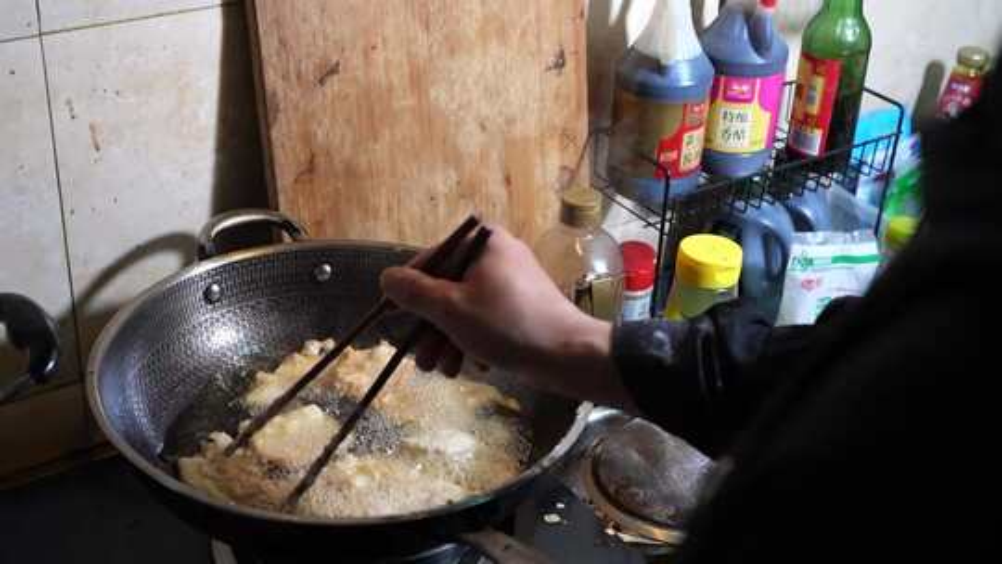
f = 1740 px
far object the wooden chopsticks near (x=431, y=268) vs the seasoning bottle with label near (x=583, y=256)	seasoning bottle with label
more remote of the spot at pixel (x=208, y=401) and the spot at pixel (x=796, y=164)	spot at pixel (x=796, y=164)
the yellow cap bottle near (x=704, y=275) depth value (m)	1.59
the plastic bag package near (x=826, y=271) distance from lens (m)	1.67
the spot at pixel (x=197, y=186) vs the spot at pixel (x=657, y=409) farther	spot at pixel (x=197, y=186)
